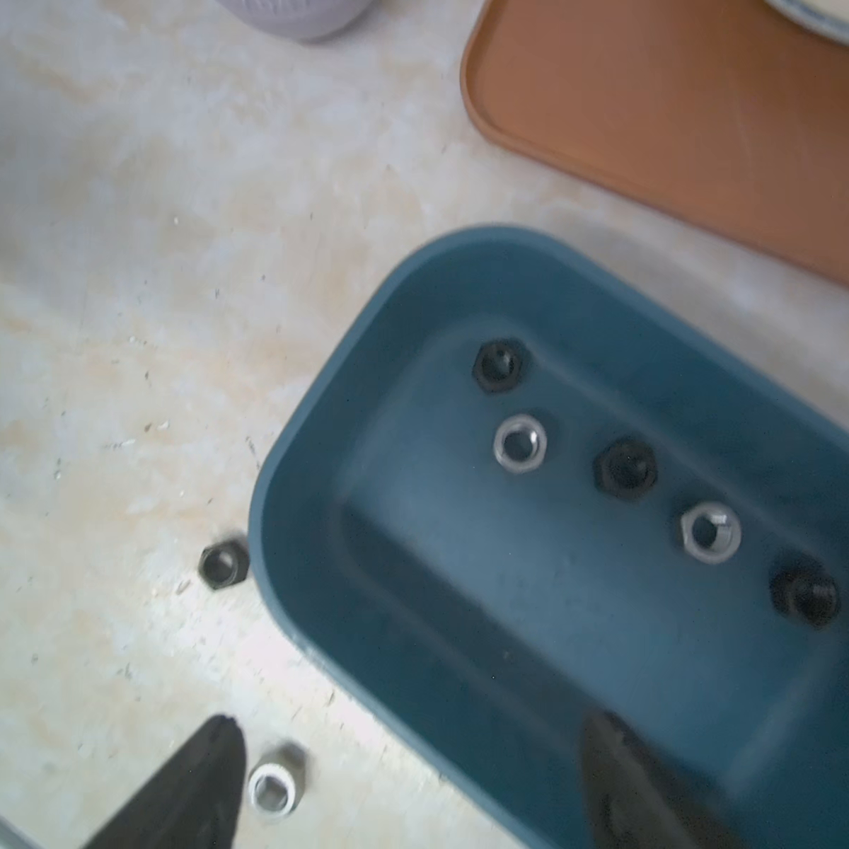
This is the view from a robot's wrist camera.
**Is the black nut near <623, 467> less wide than 60 millimeters? (yes/no)**
Yes.

**The location of the black nut near <623, 467>: how do I move the silver metal nut near <713, 550> there, using the camera's left/right, up/down and forward/back?**
Left by 37 millimeters, up by 33 millimeters, forward by 6 millimeters.

